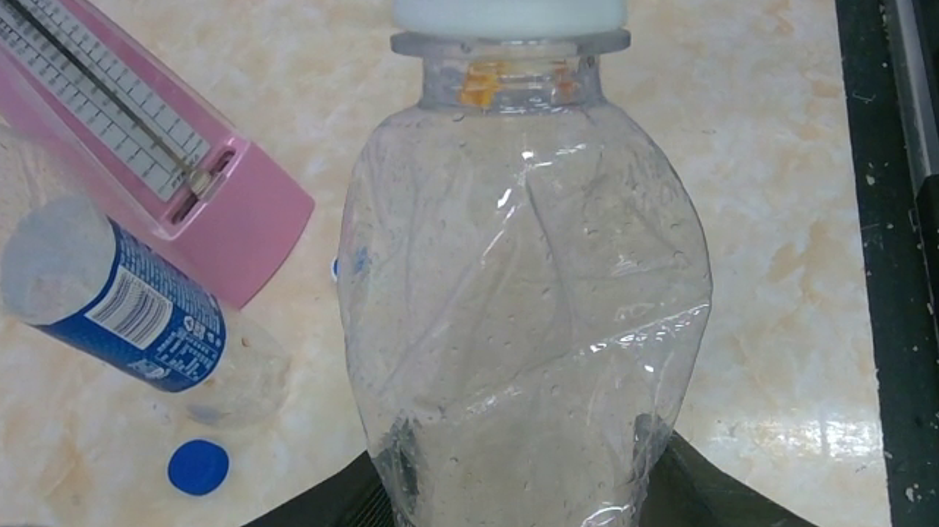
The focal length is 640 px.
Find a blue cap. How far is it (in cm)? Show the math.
Position in the image: (198, 466)
Edges: (172, 454), (223, 480)
Size in the image = sqrt((223 - 172)**2 + (480 - 454)**2) = 57 px
Physical size ~ 3.2 cm
Depth = focal length * physical size / size in the image = 640 * 3.2 / 57 = 35.9 cm
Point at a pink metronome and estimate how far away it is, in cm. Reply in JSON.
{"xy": [180, 177], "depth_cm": 35.3}
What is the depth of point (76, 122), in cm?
30.3
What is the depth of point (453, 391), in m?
0.086
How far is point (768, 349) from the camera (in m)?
0.340
